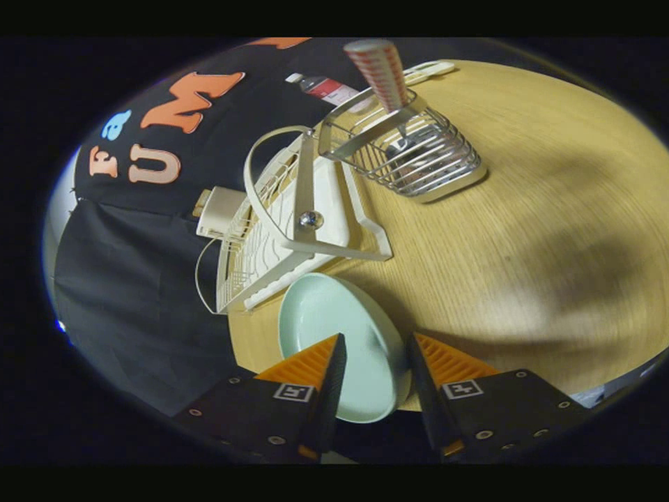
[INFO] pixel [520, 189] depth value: 10.6 cm
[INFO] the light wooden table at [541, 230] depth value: 9.3 cm
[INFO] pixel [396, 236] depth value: 18.9 cm
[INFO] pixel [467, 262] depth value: 13.5 cm
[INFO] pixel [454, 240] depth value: 14.4 cm
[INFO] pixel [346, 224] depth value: 23.8 cm
